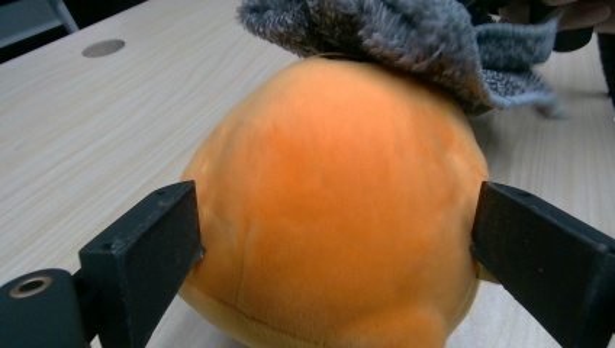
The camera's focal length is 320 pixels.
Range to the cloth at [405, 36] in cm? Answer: about 11.1 cm
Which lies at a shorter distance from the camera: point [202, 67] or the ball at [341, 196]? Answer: the ball at [341, 196]
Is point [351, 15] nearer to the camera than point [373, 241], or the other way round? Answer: point [373, 241]
